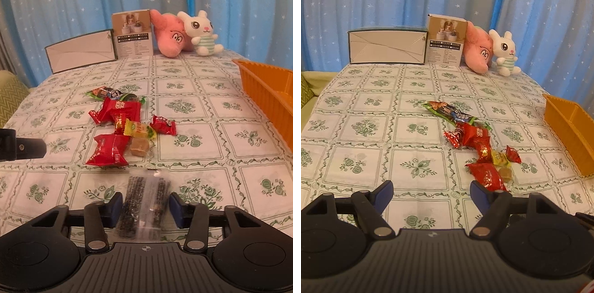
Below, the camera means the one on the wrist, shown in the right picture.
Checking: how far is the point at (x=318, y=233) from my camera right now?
1.8 inches
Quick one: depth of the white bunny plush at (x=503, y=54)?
21.3 inches
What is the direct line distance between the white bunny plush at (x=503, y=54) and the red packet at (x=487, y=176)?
20.6 inches
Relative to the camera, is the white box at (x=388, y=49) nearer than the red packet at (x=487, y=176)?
no
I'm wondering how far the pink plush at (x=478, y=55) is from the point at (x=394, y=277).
25.0 inches
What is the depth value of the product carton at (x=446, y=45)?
20.3 inches
